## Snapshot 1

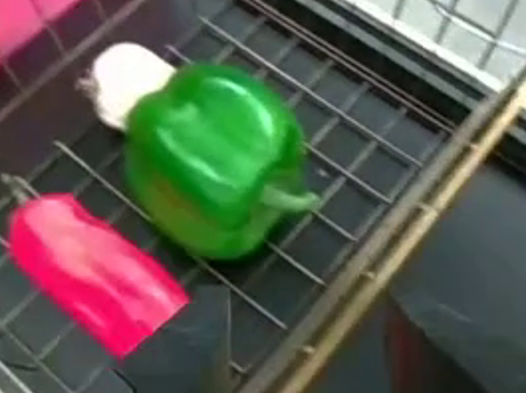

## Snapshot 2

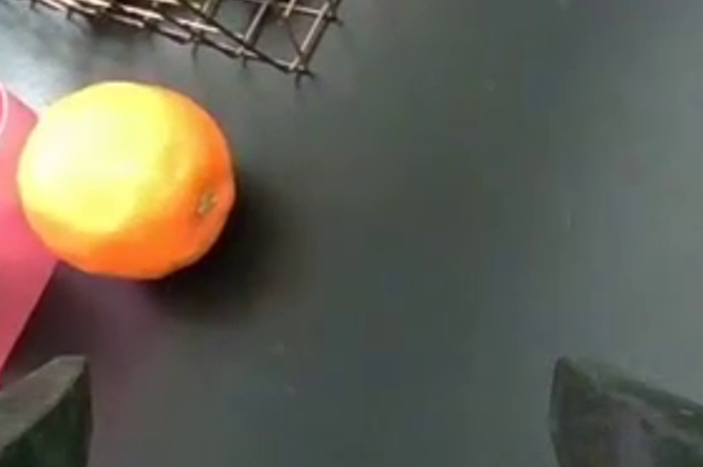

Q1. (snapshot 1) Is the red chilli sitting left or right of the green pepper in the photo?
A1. Left

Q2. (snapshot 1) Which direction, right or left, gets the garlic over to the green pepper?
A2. Right

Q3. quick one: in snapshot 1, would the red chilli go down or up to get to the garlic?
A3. Up

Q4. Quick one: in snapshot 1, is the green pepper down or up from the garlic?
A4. Down

